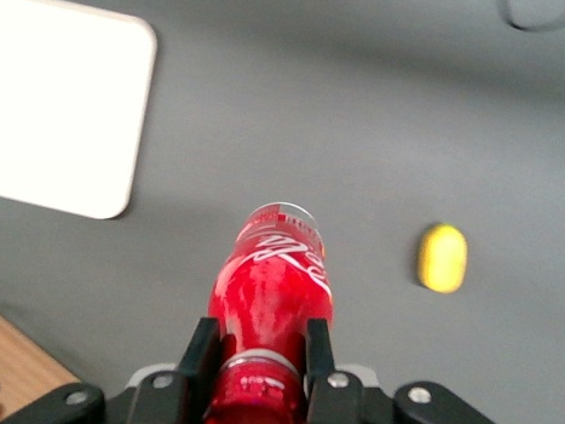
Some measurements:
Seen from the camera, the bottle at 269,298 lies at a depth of 16.5 centimeters.
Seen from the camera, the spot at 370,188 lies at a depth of 61.2 centimeters.
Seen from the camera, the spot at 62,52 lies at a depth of 59.0 centimeters.
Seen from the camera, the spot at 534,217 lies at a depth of 61.2 centimeters.
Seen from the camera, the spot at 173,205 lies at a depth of 62.7 centimeters.
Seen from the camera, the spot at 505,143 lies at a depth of 59.4 centimeters.
